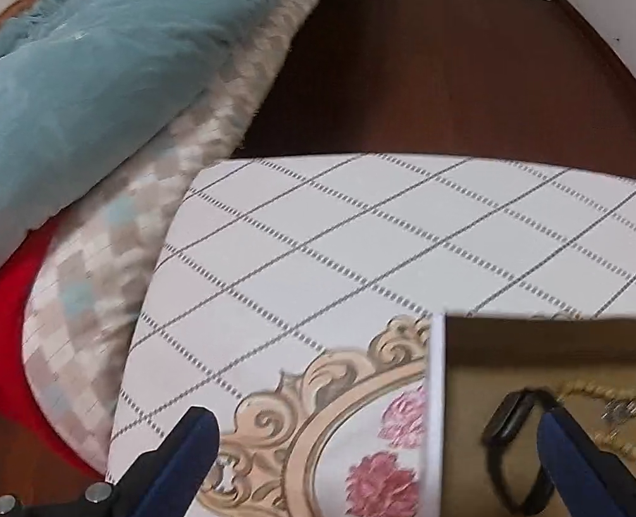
Operator: What is the depth value of the point at (162, 3)?
A. 21.2 cm B. 33.8 cm
Robot: B
Operator: Could you tell me how far apart the point at (120, 262) and the point at (162, 3) really are?
A. 56.0 cm B. 14.4 cm C. 28.4 cm
Robot: C
Operator: Which object lies further away from the lens, the point at (505, 59) or the point at (375, 365)?
A. the point at (375, 365) B. the point at (505, 59)
Robot: B
